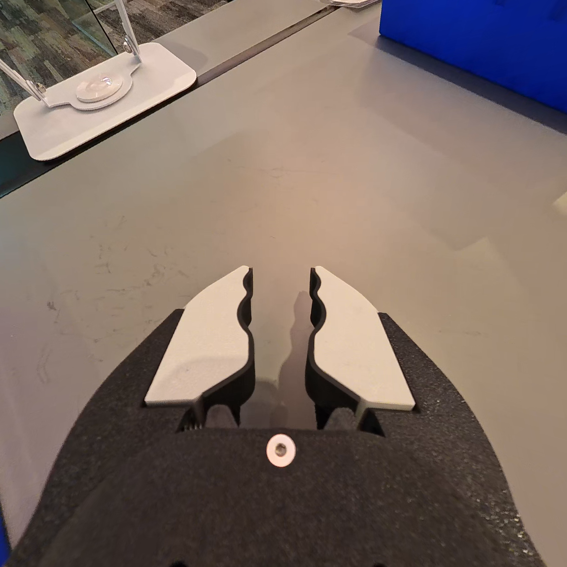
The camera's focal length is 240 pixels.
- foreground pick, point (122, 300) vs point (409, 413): Point (409, 413).
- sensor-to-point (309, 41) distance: 32.3 centimetres.
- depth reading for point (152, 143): 27.0 centimetres.
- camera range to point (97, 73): 33.8 centimetres.
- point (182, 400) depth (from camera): 6.2 centimetres.
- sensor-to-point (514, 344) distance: 14.6 centimetres.
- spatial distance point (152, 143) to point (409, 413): 33.6 centimetres.
